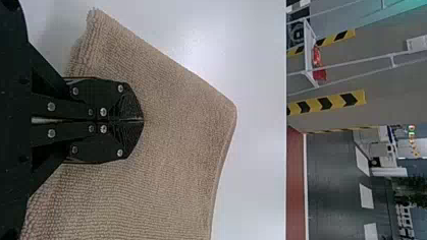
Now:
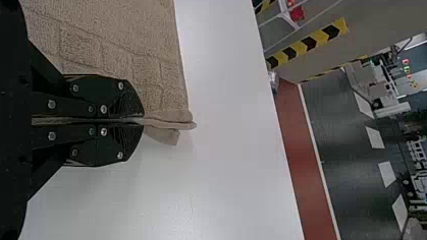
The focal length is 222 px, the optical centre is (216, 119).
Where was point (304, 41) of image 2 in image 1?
[320, 100]
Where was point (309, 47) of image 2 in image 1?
[324, 107]
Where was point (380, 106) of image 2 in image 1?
[378, 164]
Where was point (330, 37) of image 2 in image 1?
[347, 104]
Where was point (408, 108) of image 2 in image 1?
[404, 174]
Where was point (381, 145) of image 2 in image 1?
[371, 206]
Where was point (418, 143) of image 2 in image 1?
[407, 209]
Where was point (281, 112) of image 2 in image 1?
hidden
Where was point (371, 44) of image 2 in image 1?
[384, 118]
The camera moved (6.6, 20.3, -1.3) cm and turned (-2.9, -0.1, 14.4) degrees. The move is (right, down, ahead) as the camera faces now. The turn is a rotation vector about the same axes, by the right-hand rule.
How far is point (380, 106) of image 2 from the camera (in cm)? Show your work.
Same point in image 1: (378, 164)
Lens distortion: small
Without the rotation = (378, 164) rotated by (2.9, 0.1, -14.4) degrees = (383, 111)
Disparity in y = 111 - 106 = 5 px, too small to triangulate
Estimated depth: about 755.1 cm
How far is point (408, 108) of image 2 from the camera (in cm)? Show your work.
Same point in image 1: (404, 174)
Lens distortion: small
Without the rotation = (404, 174) rotated by (2.9, 0.1, -14.4) degrees = (410, 114)
Disparity in y = 114 - 108 = 6 px, too small to triangulate
Estimated depth: about 706.5 cm
